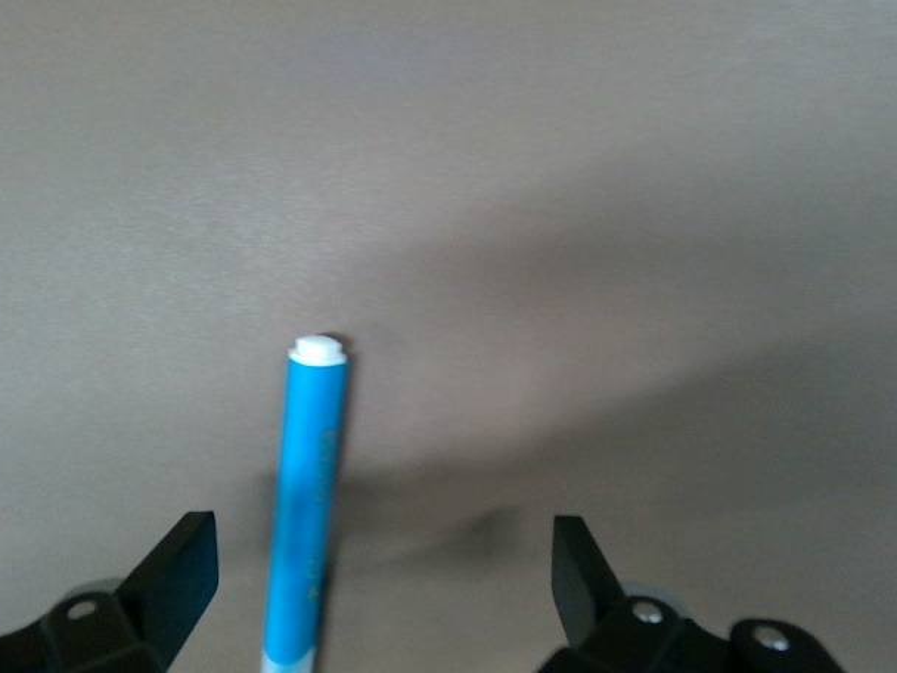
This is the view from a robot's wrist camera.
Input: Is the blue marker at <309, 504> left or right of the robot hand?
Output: Left.
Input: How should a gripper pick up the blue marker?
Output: Grip it gently across its sides
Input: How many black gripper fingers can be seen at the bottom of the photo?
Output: There are two black gripper fingers.
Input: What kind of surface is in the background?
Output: A plain, smooth greyish surface
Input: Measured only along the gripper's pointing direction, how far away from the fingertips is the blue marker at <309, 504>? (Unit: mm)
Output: 7 mm.
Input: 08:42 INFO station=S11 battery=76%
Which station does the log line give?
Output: The log line gives station S11.
